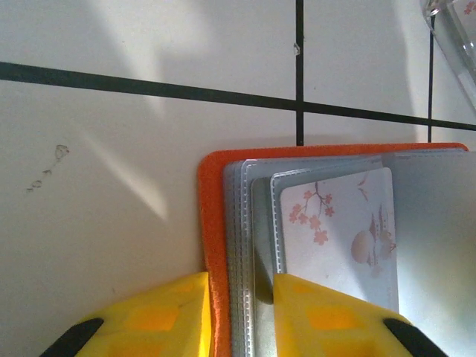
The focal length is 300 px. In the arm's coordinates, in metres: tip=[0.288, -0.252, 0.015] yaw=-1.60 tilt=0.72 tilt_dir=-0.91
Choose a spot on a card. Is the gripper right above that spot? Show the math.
Card: pixel (338, 219)
Where the gripper would land: (241, 287)
Error right in the picture ≈ 0.041 m
Error up in the picture ≈ 0.019 m
Picture right, in the arm's axes = (cos(yaw), sin(yaw)) = (cos(-1.60), sin(-1.60)) = (-0.029, -1.000)
Picture up, in the arm's axes = (-sin(yaw), cos(yaw)) = (1.000, -0.029)
Move = error right · picture right + error up · picture up = 0.041 · (-0.029, -1.000) + 0.019 · (1.000, -0.029) = (0.018, -0.042) m
Target = tip + move = (0.288, -0.252) + (0.018, -0.042) = (0.306, -0.294) m
Distance to move = √(0.018² + (-0.042)²) = 0.046 m
Lined up (within 0.02 m)? 0.046 ≥ 0.02, so no
